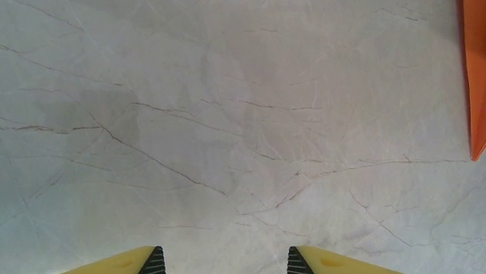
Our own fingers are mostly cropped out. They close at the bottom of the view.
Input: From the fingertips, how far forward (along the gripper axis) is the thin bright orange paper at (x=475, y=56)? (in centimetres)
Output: 13.1 cm
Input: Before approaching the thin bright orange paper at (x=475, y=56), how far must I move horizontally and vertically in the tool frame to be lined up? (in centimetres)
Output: Right 15.7 cm; up 3.4 cm
